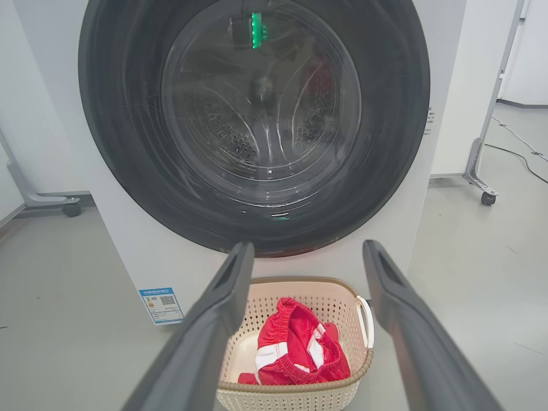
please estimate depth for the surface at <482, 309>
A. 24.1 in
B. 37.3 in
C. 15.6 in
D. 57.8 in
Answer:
A. 24.1 in
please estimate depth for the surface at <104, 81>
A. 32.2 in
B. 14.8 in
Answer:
B. 14.8 in
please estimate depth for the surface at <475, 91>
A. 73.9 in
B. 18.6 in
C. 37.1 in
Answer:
C. 37.1 in
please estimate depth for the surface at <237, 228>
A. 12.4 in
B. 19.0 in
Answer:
B. 19.0 in
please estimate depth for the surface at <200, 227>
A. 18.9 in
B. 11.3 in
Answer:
A. 18.9 in
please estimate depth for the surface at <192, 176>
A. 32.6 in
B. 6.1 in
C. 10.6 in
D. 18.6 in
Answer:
D. 18.6 in
